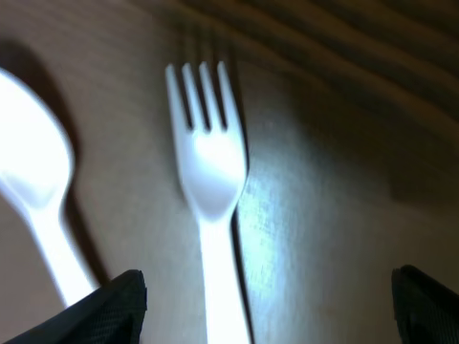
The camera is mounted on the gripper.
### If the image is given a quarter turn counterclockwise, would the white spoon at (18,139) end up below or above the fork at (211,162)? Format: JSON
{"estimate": "below"}

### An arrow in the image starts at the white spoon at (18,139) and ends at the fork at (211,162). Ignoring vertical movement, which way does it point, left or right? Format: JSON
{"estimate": "right"}

